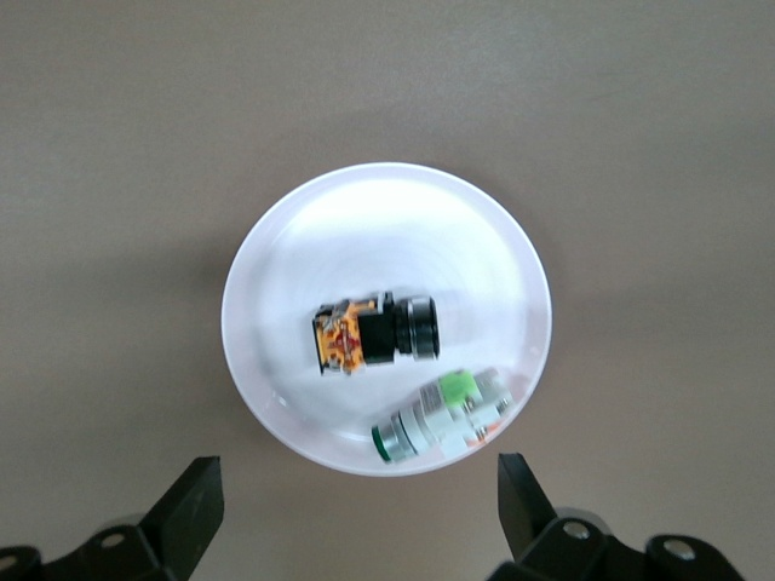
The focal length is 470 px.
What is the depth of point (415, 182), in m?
0.254
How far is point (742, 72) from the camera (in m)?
0.250
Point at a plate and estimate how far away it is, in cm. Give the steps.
Position in the image: (402, 229)
Endpoints: (222, 318), (550, 318)
Size in the image = 550 - 222 = 328 px
Physical size: about 18.6 cm
Distance from the camera = focal length * physical size / size in the image = 470 * 18.6 / 328 = 26.7 cm
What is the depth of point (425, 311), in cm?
25.8
